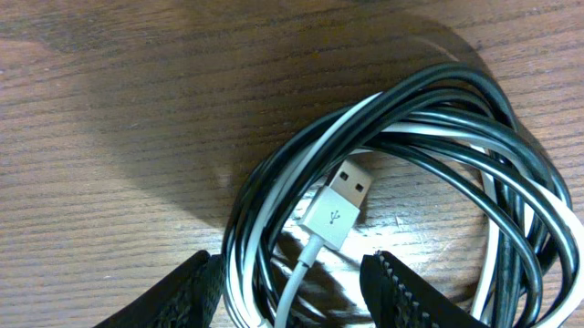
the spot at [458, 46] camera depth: 3.4 inches
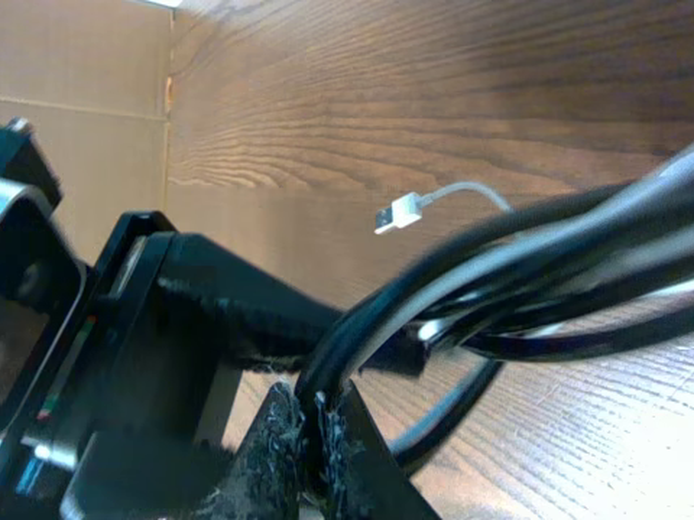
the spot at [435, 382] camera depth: 13.1 inches
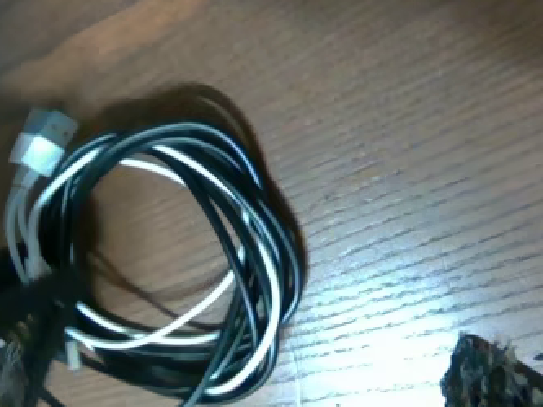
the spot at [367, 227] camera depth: 7.7 inches
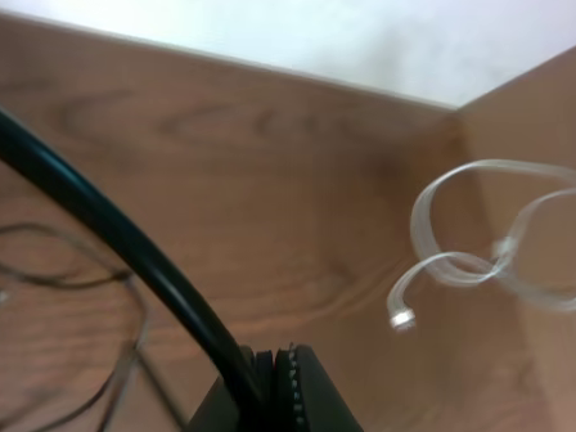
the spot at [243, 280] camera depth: 18.4 inches
